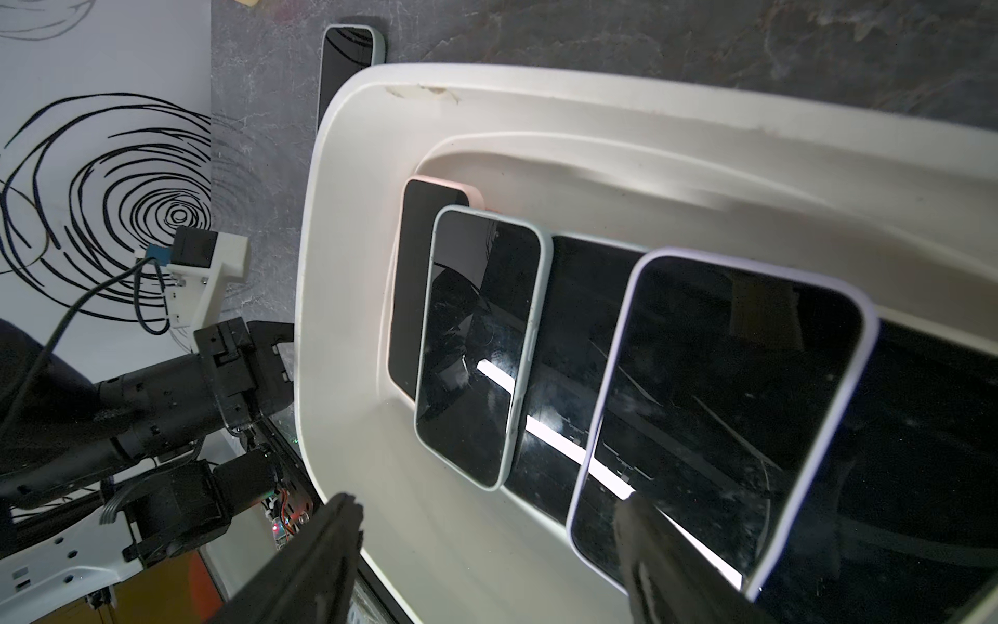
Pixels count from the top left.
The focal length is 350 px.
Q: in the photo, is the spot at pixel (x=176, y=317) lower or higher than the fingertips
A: higher
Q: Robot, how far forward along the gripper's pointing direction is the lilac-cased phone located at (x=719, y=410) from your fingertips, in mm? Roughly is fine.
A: 43
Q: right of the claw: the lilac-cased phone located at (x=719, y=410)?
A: yes
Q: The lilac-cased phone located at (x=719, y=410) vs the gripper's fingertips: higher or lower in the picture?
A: higher
